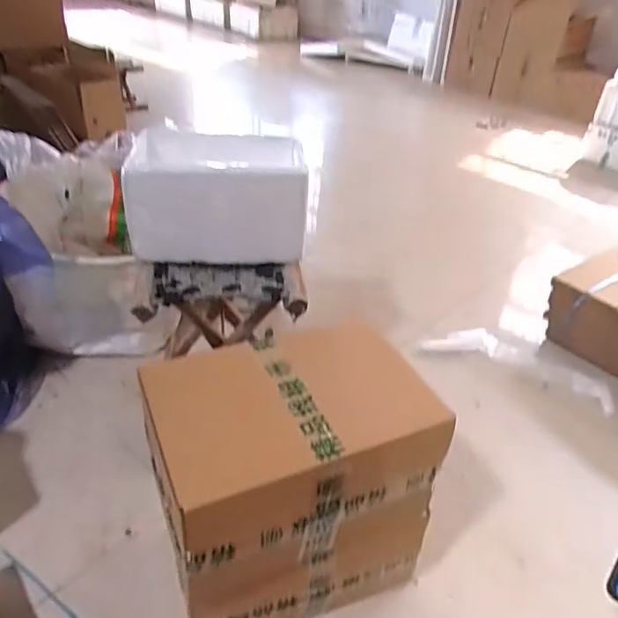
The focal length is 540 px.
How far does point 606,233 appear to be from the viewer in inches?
82.87

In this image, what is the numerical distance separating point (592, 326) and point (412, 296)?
0.451 m

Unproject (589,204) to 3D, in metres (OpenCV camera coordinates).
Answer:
(1.106, -0.412, 2.127)

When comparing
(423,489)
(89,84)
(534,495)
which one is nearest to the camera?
(423,489)

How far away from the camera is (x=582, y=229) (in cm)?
214.3

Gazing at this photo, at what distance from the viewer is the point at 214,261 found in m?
0.928

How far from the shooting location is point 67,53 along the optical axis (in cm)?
209.6

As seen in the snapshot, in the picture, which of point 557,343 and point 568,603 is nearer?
point 568,603

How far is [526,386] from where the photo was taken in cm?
131.4

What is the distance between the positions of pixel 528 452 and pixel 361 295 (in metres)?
0.584

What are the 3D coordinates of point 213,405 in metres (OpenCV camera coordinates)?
(-0.132, 0.133, 0.743)

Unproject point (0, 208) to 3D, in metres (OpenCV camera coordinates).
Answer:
(-0.532, -0.174, 0.929)

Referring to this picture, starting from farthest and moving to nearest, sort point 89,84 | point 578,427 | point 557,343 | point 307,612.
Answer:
point 89,84
point 557,343
point 578,427
point 307,612

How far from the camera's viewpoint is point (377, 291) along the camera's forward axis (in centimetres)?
150.0

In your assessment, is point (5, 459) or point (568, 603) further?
point (5, 459)

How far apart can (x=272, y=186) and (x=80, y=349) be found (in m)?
0.631

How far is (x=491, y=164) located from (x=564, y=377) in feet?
4.091

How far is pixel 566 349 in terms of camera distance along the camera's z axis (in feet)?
4.547

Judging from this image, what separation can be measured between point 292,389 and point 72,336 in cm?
70.8

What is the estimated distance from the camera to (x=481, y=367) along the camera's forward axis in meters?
1.299

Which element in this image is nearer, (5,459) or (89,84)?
(5,459)

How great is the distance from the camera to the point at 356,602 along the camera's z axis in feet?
2.707

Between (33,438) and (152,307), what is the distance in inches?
17.30
